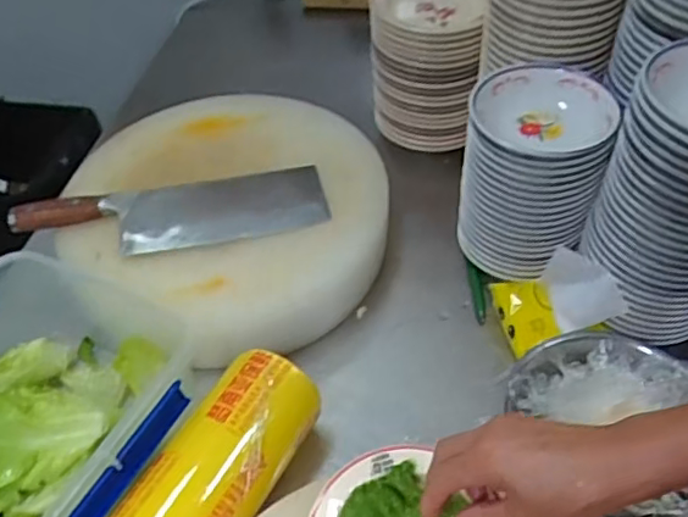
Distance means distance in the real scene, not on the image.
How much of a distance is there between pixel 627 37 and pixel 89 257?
590 mm

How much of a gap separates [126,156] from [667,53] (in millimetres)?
652

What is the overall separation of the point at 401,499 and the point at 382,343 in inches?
9.67

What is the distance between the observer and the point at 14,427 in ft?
2.007

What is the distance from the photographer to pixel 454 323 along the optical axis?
2.543ft

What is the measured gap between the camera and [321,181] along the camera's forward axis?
2.725 feet

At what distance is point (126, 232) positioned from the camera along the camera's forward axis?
0.767 metres

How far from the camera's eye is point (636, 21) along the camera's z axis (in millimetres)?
641

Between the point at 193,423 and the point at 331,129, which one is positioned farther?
the point at 331,129

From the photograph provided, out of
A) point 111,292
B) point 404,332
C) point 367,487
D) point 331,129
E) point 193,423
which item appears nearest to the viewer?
point 367,487

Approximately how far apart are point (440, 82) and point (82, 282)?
19.93 inches

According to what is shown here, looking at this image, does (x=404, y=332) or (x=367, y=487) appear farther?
(x=404, y=332)

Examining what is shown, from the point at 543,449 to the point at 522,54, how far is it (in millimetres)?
458

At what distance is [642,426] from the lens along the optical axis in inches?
16.40

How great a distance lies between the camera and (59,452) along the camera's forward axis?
0.617 m

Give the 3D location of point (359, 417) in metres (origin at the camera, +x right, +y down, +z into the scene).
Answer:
(0.015, 0.160, 0.691)

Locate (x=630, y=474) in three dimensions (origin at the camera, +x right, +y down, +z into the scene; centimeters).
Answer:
(16.7, 12.7, 40.0)

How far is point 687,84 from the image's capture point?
54.5 cm

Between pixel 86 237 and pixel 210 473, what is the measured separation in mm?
335

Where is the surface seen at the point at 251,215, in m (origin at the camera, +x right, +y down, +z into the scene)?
(-0.107, -0.051, 0.799)

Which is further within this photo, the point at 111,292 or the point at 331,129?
the point at 331,129

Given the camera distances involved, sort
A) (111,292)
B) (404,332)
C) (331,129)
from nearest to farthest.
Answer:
(111,292), (404,332), (331,129)

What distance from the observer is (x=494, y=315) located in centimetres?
76.2
